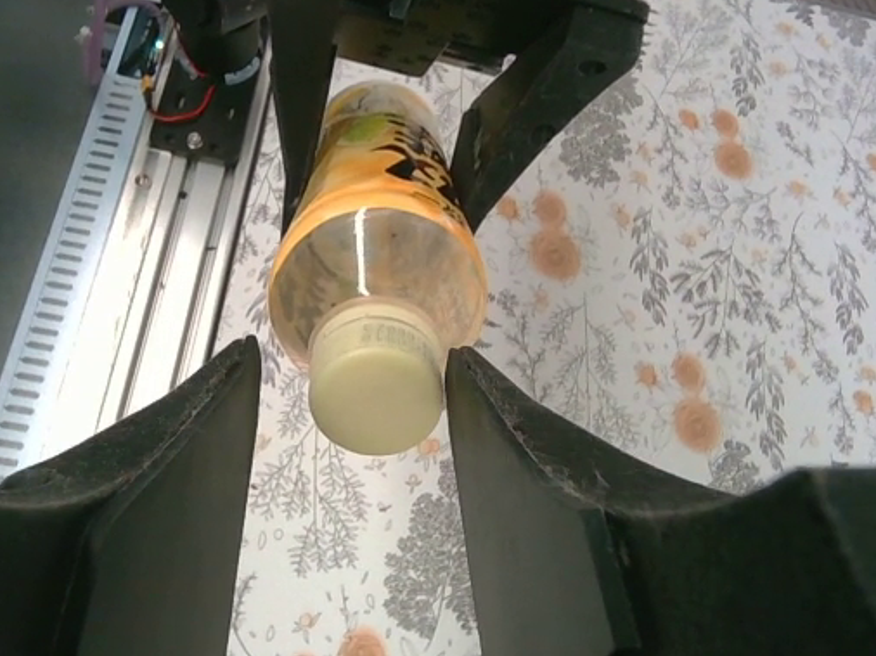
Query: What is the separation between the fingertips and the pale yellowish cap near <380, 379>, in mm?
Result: About 10 millimeters straight-line.
